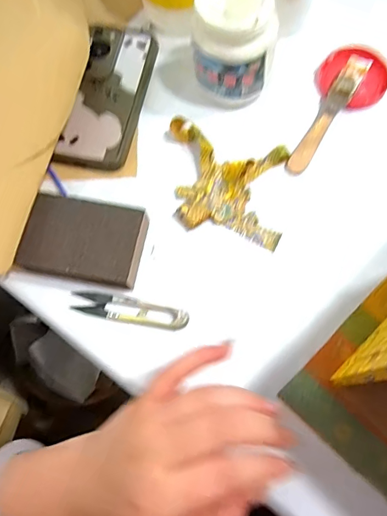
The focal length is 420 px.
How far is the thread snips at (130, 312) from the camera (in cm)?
36.2
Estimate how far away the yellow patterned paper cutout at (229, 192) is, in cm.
39.7
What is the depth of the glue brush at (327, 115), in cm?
41.9
